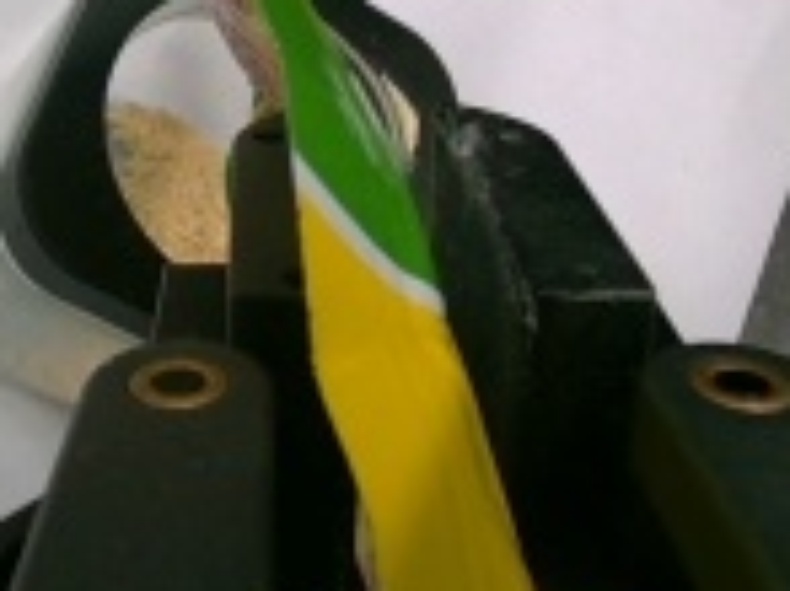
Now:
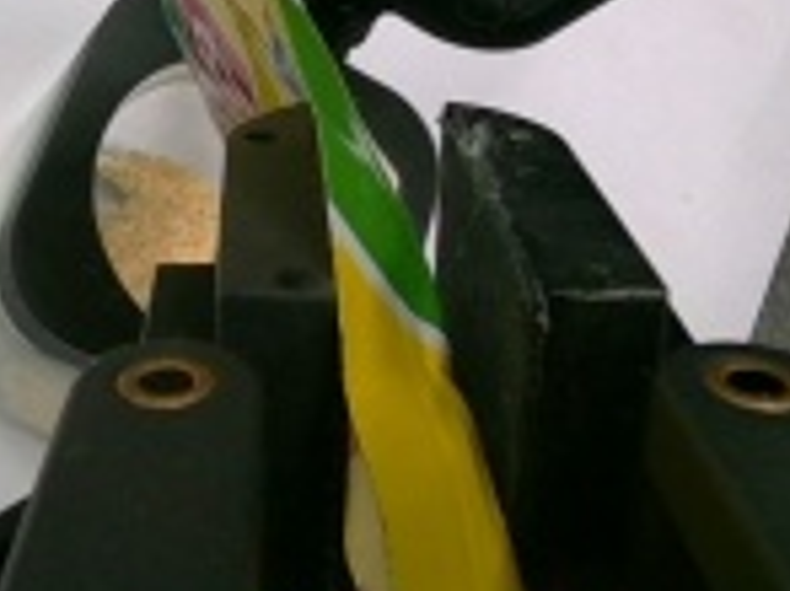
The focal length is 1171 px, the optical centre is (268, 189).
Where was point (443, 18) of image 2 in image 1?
out of view
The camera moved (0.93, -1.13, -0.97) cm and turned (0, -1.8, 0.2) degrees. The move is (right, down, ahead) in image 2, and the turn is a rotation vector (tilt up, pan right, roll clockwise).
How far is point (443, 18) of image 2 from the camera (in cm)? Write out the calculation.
In image 1: out of view, so can't triangulate
Estimated depth ≈ 22.3 cm
